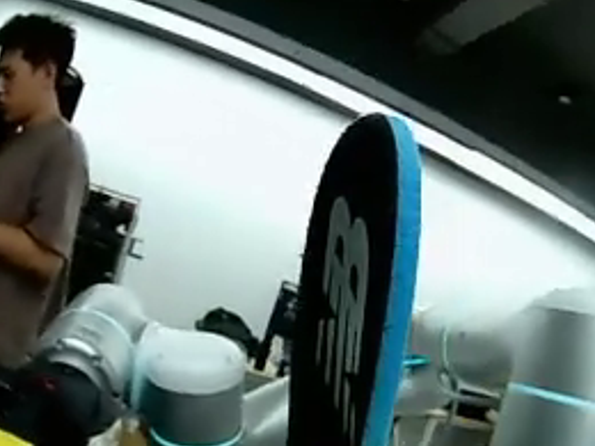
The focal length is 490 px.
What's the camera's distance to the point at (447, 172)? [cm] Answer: roughly 355.2cm
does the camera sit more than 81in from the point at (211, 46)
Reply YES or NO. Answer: YES
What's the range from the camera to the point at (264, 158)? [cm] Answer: roughly 321.1cm
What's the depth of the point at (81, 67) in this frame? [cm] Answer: roughly 294.8cm
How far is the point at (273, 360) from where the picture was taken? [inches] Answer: roughly 110.1in
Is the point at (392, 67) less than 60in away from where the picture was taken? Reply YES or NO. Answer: NO
